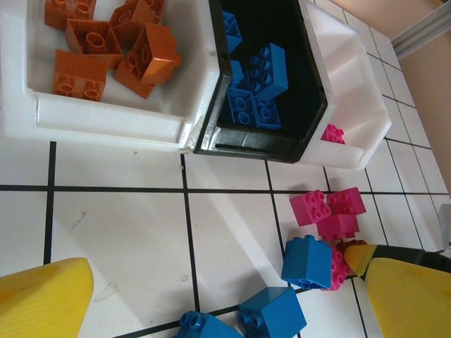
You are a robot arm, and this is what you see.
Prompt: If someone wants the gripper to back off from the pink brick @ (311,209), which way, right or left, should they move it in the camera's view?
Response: Left

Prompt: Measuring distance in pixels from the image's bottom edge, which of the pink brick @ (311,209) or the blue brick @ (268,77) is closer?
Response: The pink brick

